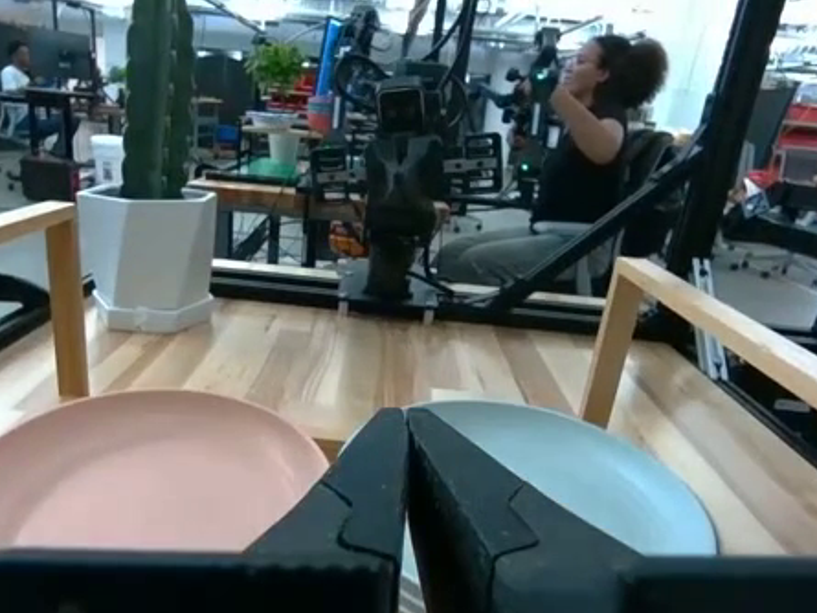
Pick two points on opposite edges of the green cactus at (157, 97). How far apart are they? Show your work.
Real span ~ 6.3 cm
Edge pixels: (130, 96), (192, 99)
Span in the image = sqrt((192 - 130)**2 + (99 - 96)**2) = 62 px
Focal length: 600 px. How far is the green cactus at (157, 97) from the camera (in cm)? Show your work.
Depth = focal length * real span / span in the image = 600 * 6.3 / 62 = 61.0 cm
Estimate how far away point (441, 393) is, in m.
0.564
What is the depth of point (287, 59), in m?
2.196
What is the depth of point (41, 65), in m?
4.363
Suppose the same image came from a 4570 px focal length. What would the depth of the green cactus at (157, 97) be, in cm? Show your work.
Depth = focal length * real span / span in the image = 4570 * 6.3 / 62 = 464.4 cm
